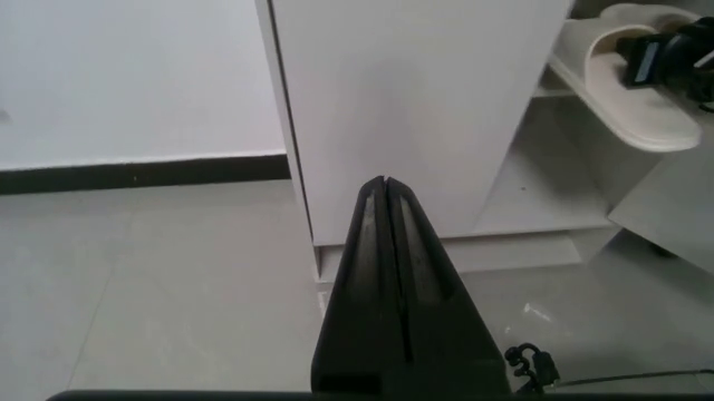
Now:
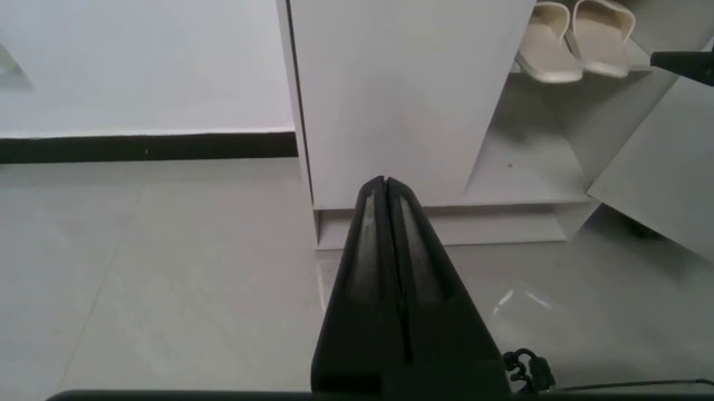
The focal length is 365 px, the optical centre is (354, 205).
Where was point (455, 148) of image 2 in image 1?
[467, 180]
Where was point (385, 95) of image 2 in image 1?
[388, 129]
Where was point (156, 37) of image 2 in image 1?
[138, 61]
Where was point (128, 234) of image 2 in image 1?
[116, 270]
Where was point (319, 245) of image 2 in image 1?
[321, 278]
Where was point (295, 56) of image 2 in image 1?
[285, 92]
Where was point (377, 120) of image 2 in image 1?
[380, 156]
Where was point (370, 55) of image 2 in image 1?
[371, 88]
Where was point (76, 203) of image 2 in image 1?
[60, 236]
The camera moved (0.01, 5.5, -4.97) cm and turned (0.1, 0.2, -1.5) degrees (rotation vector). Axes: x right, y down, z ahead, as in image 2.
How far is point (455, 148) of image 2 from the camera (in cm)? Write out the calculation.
Same point in image 1: (467, 180)
Lens distortion: small
Corrected for the turn = (467, 180) rotated by (-0.1, -0.2, 1.5) degrees = (466, 184)
Parallax in y = 184 - 148 = 36 px
Pixels from centre = 184 - 205 = -21 px
Depth = (focal length * move down - pixels from centre * move ahead) / parallax = (365 * 5.5 - (-21) * (-4.97)) / 36 = (2007.5 - 104.37) / 36 = 1903.13 / 36 = 52.9 cm
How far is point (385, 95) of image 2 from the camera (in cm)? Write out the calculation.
Same point in image 1: (388, 129)
Lens distortion: small
Corrected for the turn = (388, 129) rotated by (-0.1, -0.2, 1.5) degrees = (389, 131)
Parallax in y = 131 - 95 = 36 px
Pixels from centre = 131 - 205 = -74 px
Depth = (focal length * move down - pixels from centre * move ahead) / parallax = (365 * 5.5 - (-74) * (-4.97)) / 36 = (2007.5 - 367.78) / 36 = 1639.72 / 36 = 45.5 cm
